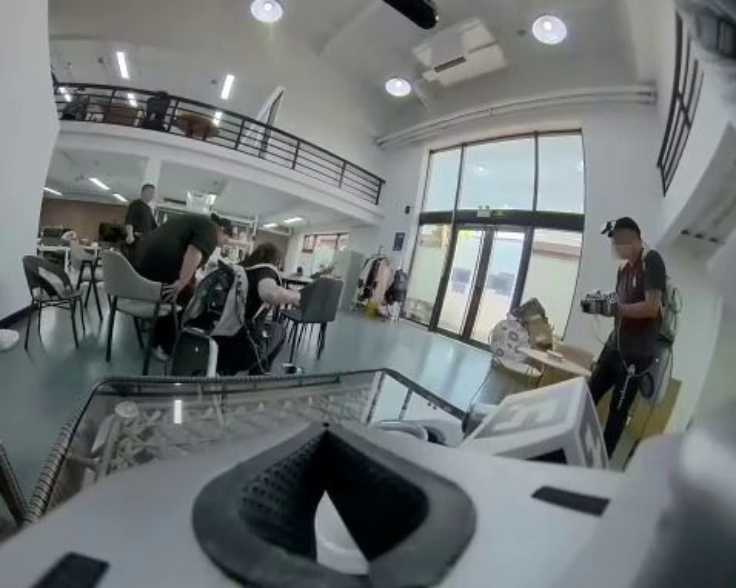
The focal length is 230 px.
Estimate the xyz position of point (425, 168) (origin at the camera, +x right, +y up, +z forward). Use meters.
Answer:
(1.361, 2.831, 5.072)

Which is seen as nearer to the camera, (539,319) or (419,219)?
(539,319)

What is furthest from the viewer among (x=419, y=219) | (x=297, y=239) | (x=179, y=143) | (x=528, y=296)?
(x=297, y=239)

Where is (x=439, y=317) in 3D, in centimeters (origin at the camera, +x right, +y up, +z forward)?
(145.8, -46.8, 473.4)

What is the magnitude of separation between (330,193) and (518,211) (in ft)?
11.507

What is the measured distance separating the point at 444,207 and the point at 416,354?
335.8 centimetres

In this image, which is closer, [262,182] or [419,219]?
[262,182]

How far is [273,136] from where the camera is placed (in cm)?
391.6

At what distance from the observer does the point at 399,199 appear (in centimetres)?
538.4

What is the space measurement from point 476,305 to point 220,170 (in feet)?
16.338

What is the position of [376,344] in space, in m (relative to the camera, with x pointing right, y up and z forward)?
(0.120, -0.655, 3.036)

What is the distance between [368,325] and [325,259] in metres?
3.656

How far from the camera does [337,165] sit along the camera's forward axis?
4.824 m

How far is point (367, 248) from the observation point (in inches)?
234.85

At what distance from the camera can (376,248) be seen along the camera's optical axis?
18.853 ft

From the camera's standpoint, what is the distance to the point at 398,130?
5170 millimetres

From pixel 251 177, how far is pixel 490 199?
4.275m

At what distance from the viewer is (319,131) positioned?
15.099ft

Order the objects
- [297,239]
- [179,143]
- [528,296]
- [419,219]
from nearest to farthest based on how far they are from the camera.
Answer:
1. [179,143]
2. [528,296]
3. [419,219]
4. [297,239]

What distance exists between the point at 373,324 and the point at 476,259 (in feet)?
7.493

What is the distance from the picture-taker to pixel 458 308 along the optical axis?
449.6 centimetres

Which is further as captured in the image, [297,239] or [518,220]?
[297,239]

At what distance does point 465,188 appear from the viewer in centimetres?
452.7
